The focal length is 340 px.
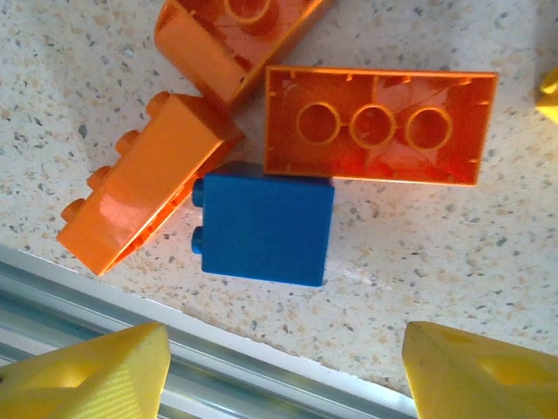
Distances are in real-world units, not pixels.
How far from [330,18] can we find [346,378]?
0.470ft

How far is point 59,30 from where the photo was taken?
123 mm

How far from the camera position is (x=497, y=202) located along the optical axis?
0.123 m

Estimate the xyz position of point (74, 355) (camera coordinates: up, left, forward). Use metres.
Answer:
(-0.030, 0.043, 0.071)

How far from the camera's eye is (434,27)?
0.358ft

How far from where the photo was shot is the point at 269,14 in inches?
3.84

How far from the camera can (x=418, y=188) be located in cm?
12.4

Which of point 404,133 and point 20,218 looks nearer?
point 404,133

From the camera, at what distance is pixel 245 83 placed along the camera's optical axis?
0.330 ft

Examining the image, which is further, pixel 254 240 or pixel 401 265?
pixel 401 265

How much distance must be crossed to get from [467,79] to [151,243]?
0.419ft

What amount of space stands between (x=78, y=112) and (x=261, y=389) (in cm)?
14.1

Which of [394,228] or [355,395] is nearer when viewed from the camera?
[394,228]

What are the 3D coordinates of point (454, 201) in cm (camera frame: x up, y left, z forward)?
(0.4, -6.4, 12.4)

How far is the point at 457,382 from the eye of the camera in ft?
0.219

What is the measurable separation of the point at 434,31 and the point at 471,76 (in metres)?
0.027

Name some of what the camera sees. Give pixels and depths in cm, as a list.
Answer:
- upturned orange brick [379,127]: 10.2 cm
- blue brick [262,230]: 10.1 cm
- studded orange brick [144,179]: 10.2 cm

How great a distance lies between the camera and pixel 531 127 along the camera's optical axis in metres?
0.114
